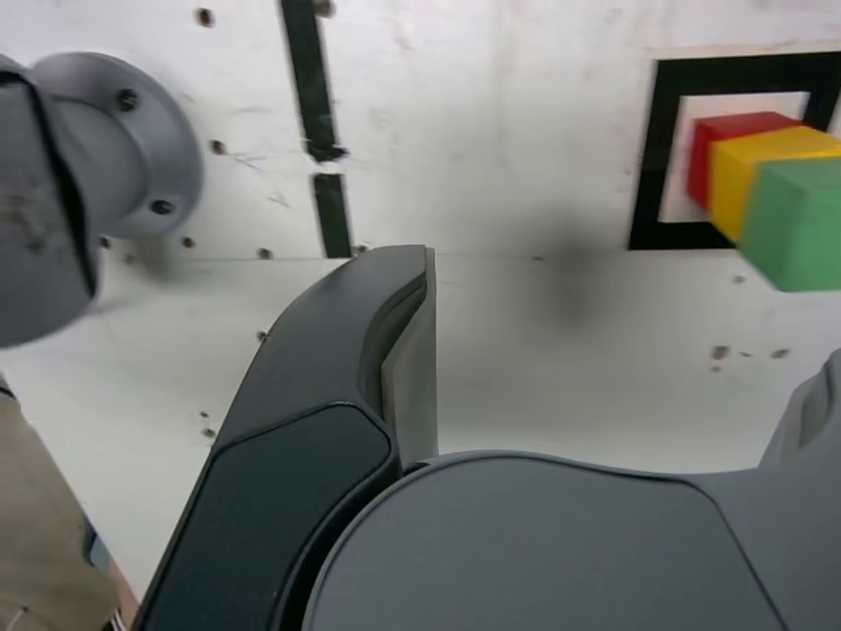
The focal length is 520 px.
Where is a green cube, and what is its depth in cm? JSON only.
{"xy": [781, 216], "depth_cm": 20.0}
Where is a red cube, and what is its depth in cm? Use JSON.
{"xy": [716, 128], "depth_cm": 25.8}
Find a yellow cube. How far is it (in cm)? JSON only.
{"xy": [733, 158], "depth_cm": 23.1}
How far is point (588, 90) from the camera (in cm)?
26.9
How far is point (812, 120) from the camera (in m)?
0.268
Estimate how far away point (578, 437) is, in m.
0.396
